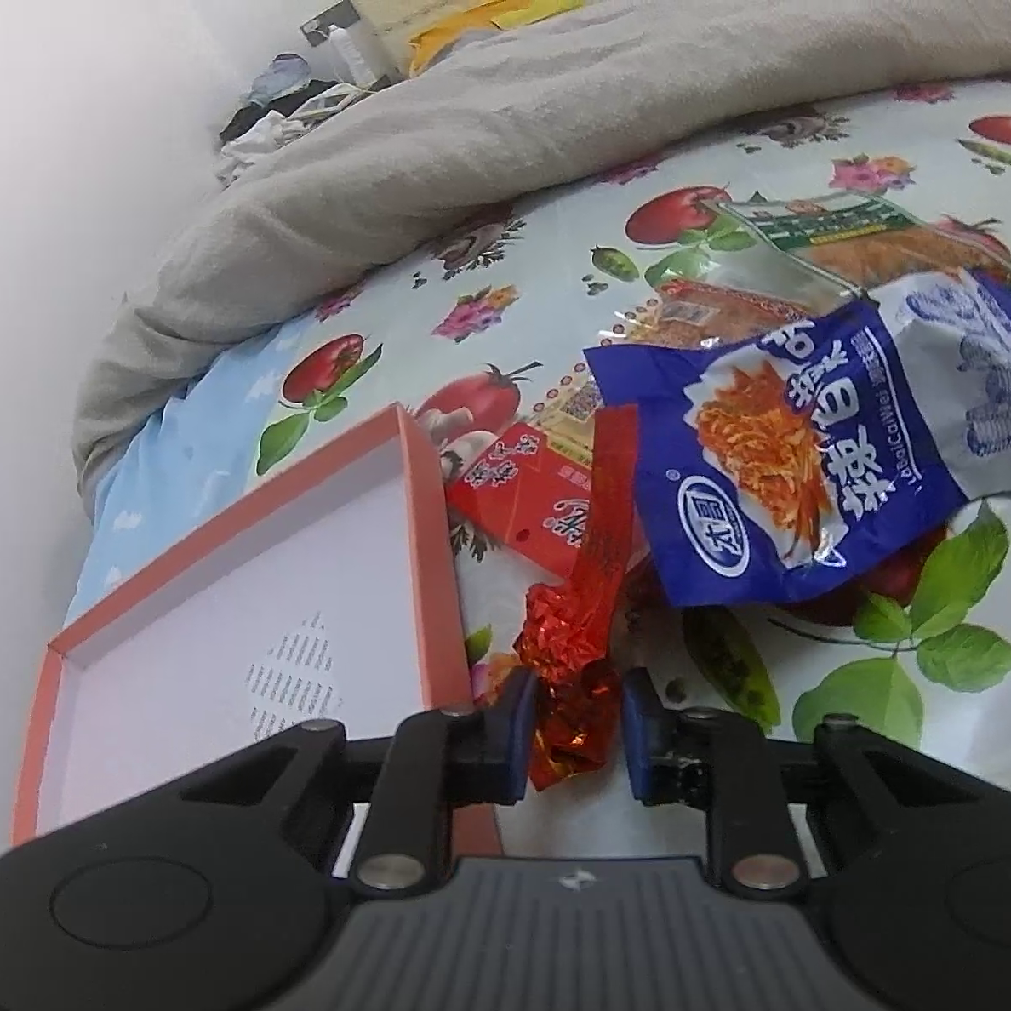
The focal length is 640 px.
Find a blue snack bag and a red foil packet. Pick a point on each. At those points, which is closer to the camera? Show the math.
Blue snack bag: pixel (796, 454), depth ≈ 17.5 cm
Red foil packet: pixel (564, 639), depth ≈ 15.4 cm
Comparison: 15.4 < 17.5
Closer to the camera: red foil packet
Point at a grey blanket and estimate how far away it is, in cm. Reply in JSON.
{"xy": [555, 101], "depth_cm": 38.9}
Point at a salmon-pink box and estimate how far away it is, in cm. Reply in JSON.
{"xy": [309, 601], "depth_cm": 26.1}
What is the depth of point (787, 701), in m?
0.168
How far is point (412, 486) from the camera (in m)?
0.227
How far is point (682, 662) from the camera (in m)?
0.188
